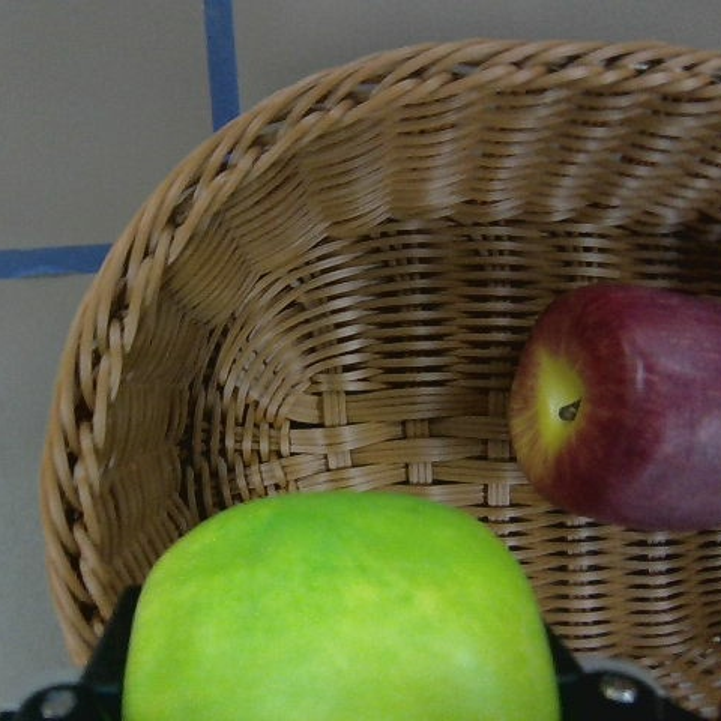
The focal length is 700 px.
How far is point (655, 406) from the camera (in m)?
0.18
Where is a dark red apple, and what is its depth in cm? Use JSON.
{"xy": [627, 401], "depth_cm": 18.6}
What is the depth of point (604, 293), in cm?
20.6
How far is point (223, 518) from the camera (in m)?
0.15
